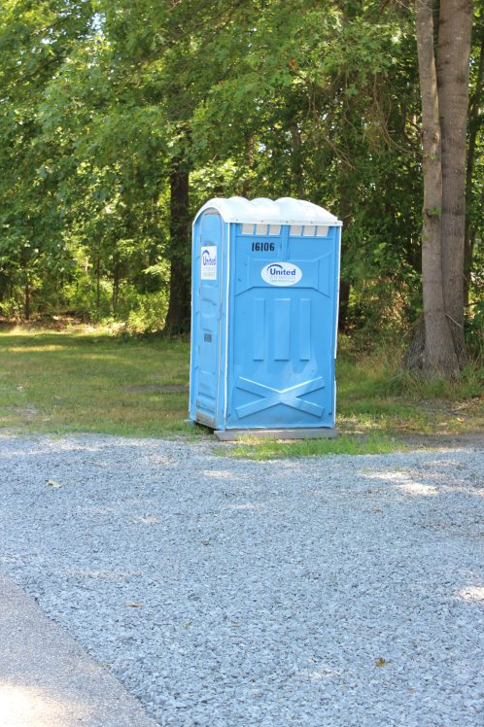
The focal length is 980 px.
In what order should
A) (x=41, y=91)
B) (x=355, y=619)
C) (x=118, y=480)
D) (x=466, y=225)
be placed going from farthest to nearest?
(x=41, y=91)
(x=466, y=225)
(x=118, y=480)
(x=355, y=619)

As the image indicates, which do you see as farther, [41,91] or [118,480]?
[41,91]

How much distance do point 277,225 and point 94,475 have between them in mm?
3414

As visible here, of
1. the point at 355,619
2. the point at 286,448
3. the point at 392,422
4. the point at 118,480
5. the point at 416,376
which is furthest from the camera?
the point at 416,376

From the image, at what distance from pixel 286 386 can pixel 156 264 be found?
50.3 ft

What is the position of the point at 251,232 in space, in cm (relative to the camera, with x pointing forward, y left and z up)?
(997, -9, 133)

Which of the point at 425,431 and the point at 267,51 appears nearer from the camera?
the point at 425,431

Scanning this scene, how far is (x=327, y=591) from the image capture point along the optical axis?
17.0ft

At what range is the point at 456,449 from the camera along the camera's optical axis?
9.84m

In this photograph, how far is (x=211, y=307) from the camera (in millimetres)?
10336

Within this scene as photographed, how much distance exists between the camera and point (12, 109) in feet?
62.5

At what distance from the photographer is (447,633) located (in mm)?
4566

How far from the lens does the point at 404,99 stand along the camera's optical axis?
15617mm

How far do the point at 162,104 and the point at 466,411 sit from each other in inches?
273

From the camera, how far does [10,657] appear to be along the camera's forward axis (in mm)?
4184

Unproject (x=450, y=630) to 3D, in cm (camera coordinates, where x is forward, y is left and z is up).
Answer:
(460, -98, -125)

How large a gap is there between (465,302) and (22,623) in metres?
12.1

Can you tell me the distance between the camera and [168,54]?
1575cm

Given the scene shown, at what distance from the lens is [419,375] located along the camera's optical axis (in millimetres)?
13570

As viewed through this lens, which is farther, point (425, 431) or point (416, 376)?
point (416, 376)

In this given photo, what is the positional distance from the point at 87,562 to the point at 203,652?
153 centimetres

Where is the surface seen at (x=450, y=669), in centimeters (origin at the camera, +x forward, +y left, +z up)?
(414, -88, -129)

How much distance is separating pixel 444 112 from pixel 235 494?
8.31m
